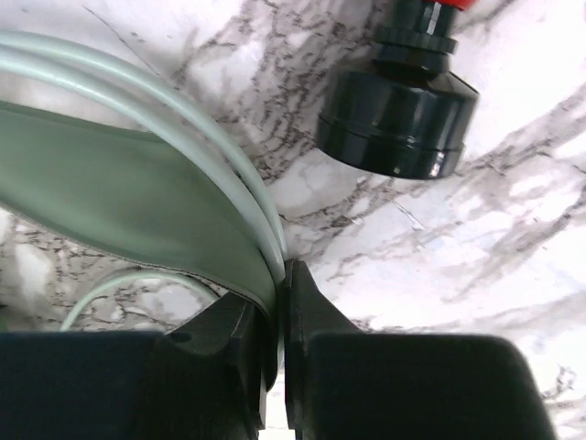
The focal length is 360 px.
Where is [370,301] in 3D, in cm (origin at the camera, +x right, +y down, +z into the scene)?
(3.3, 3.4, 16.1)

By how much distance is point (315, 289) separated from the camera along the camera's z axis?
10.8cm

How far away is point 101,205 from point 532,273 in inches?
6.33

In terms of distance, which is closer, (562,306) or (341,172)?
(341,172)

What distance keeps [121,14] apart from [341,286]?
0.423 feet

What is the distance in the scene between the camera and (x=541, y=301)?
15.2 cm

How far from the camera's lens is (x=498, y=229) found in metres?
0.137

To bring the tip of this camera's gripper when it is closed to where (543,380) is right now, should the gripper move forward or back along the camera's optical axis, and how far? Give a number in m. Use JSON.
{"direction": "forward", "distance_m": 0.026}

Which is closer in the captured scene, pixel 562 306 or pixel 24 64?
pixel 24 64

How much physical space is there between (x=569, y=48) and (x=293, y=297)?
10.9 centimetres

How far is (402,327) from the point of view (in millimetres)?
167

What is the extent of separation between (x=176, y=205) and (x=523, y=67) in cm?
11.5

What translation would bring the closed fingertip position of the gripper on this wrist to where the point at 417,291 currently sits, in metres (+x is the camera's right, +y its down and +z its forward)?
(0.060, 0.011, 0.007)

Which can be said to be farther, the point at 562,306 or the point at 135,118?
the point at 562,306

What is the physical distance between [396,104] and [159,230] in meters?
0.074

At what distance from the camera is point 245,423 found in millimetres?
73

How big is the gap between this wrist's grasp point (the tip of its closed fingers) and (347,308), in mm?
39

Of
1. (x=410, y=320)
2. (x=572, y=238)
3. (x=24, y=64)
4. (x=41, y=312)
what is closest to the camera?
(x=24, y=64)

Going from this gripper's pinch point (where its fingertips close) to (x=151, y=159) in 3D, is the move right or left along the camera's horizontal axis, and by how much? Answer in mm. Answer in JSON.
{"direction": "left", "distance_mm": 40}

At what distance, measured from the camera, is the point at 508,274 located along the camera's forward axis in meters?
0.147

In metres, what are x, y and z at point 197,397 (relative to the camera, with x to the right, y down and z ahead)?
(-0.013, 0.022, 0.046)

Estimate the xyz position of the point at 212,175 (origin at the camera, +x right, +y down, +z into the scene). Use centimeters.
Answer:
(-2.4, -1.4, 10.5)

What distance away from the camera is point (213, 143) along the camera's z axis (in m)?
0.125

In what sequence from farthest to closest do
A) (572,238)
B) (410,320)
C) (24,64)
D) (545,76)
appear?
(410,320)
(572,238)
(545,76)
(24,64)

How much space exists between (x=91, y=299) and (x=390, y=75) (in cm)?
17.4

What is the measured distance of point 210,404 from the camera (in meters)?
0.052

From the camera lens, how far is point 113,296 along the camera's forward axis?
177mm
